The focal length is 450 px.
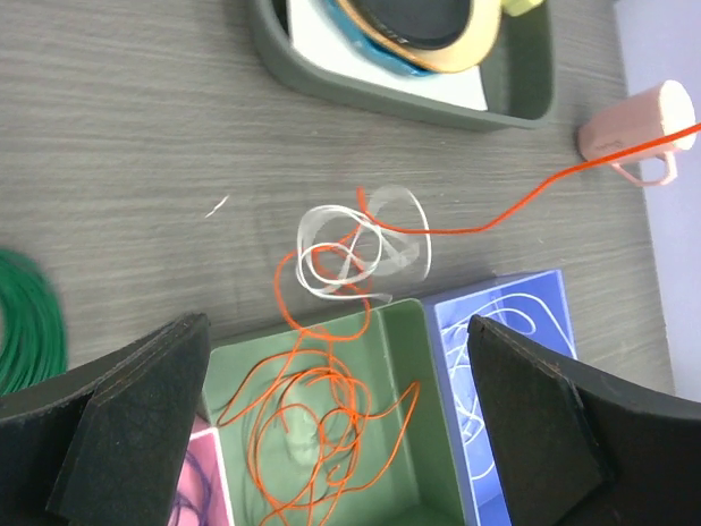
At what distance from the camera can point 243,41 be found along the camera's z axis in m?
0.367

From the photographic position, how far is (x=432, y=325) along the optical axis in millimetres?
355

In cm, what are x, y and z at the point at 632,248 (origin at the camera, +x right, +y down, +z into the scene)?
(42.3, -2.1, 66.4)

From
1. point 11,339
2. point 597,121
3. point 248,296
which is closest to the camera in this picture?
point 11,339

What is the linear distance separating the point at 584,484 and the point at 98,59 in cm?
36.5

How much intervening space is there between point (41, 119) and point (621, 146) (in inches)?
23.98

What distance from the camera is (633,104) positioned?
21.35 inches

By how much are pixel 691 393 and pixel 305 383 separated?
677mm

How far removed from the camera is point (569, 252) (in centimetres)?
57.8

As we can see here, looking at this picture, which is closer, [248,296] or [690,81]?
[248,296]

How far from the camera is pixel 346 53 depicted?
1.248ft

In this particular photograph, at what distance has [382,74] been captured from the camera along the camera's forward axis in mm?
399

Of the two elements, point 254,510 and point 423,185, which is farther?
point 423,185

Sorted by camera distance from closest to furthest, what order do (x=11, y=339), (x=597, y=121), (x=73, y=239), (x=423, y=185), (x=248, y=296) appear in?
(x=11, y=339) < (x=73, y=239) < (x=248, y=296) < (x=423, y=185) < (x=597, y=121)

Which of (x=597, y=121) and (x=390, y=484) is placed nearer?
(x=390, y=484)

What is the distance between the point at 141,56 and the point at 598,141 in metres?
0.540

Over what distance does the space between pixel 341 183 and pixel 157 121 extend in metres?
0.159

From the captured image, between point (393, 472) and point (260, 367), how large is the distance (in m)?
0.161

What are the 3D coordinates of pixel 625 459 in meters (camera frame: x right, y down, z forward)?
(0.041, 0.030, 0.066)

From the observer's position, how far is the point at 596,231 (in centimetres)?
61.5

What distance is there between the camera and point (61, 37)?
0.298 metres

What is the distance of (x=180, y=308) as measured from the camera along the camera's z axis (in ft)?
1.049

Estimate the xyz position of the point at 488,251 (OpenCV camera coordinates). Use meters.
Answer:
(0.153, -0.013, 0.496)
